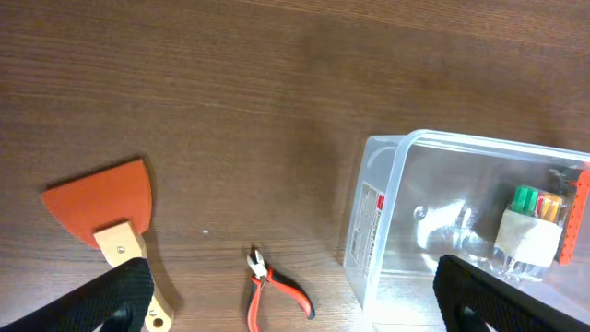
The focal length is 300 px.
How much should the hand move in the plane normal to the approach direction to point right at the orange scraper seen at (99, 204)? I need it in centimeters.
left 19.0 cm, down 8.7 cm

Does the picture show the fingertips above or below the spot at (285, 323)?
above

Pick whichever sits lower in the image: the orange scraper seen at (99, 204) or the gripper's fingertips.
the gripper's fingertips

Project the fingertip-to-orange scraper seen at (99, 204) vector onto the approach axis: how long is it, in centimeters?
17.1 cm

